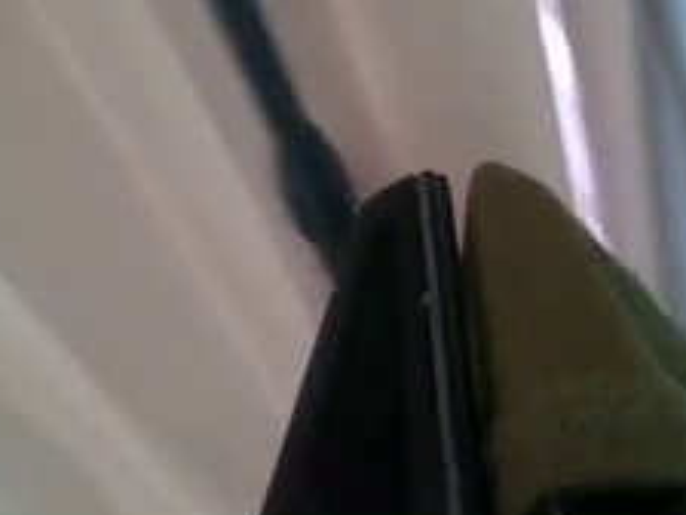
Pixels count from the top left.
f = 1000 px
Judging from the image, how far is point (x=574, y=255) from point (x=96, y=262)? Measure in cm. Reply in plain English.
approx 65.1 cm
What depth does the camera see point (x=473, y=298) at? Measure in cm. Reply in plain English.
The camera is 11.3 cm from point (x=473, y=298).
Quick check: how far is point (x=473, y=298) from point (x=546, y=415)? Measure in cm. Reply in plain English.
approx 2.5 cm
Check the photo: how much farther is point (x=439, y=231) than point (x=546, y=415)? Measure in cm. Reply in plain English.
Depth difference is 3.1 cm.
checking depth order, point (x=488, y=29) or point (x=405, y=455) nearer the camera? Reply in plain English.
It looks like point (x=405, y=455) is nearer.
distance from camera to point (x=96, y=262)? Measure in cm. Reply in plain English.
Looks like 73.0 cm.
